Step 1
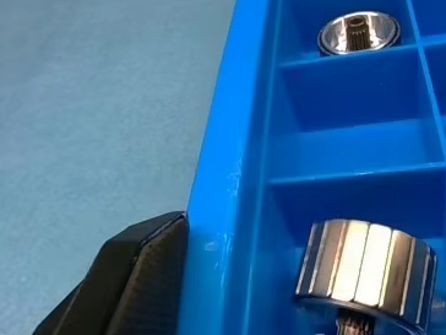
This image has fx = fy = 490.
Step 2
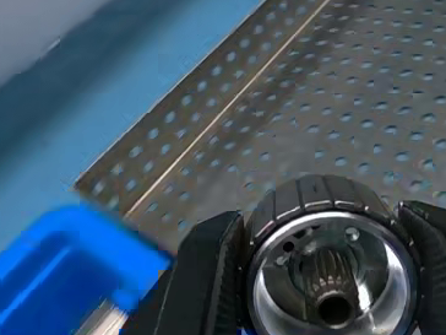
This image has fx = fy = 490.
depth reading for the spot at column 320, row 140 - 28.3 centimetres
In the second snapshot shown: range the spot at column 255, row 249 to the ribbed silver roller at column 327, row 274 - 1.4 centimetres
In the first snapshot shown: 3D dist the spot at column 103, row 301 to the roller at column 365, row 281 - 6.3 centimetres
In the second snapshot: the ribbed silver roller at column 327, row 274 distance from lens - 8.4 centimetres
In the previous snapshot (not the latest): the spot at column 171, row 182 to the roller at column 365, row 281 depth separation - 12.0 centimetres
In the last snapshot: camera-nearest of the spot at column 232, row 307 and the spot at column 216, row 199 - the spot at column 232, row 307
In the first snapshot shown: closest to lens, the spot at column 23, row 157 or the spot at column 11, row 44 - the spot at column 23, row 157
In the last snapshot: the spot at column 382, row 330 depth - 8.6 centimetres
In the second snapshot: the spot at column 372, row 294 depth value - 8.7 centimetres
